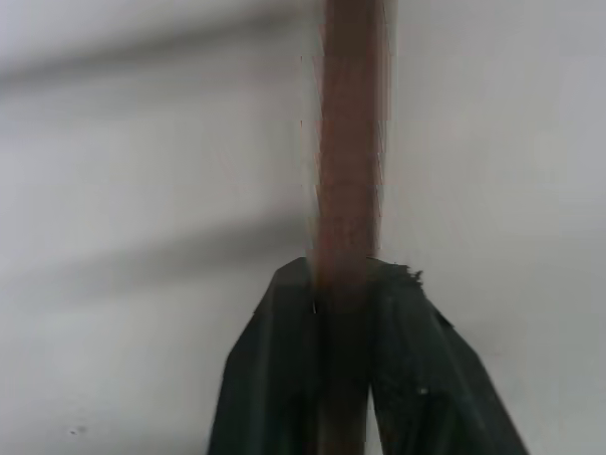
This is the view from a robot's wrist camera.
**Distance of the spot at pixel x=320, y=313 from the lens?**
Close to 8 centimetres.

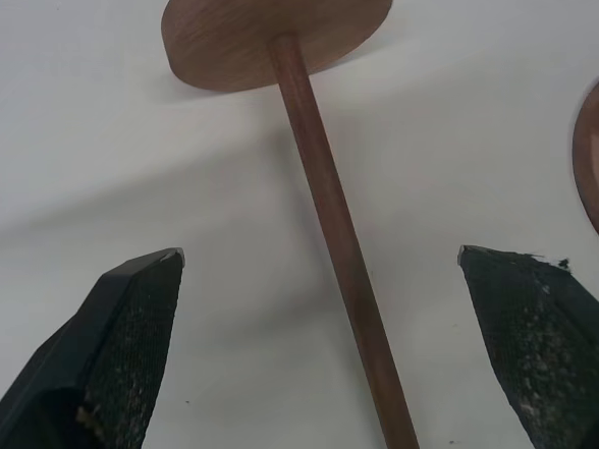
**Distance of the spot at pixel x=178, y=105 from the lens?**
Close to 19 centimetres.

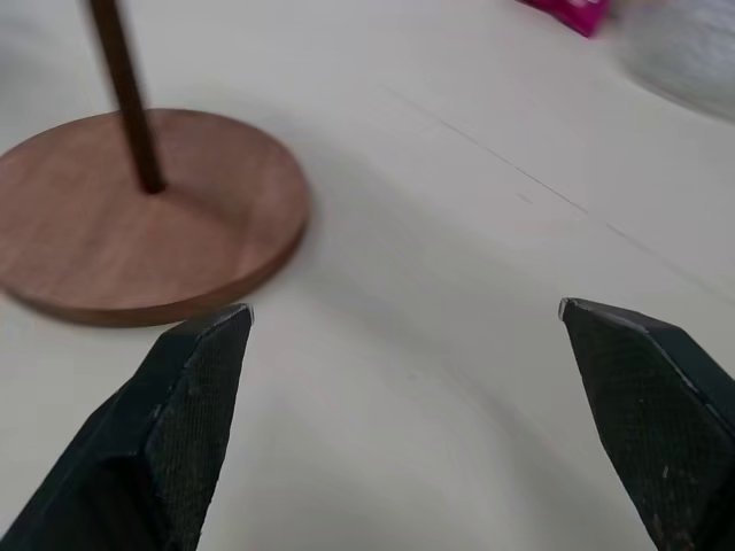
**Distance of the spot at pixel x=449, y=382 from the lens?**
Close to 17 centimetres.

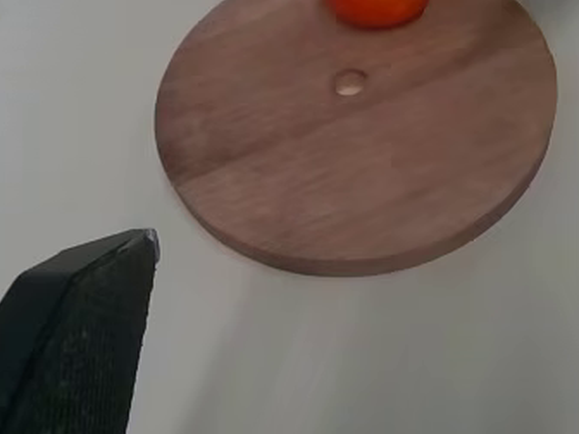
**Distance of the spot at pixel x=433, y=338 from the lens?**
Close to 20 centimetres.

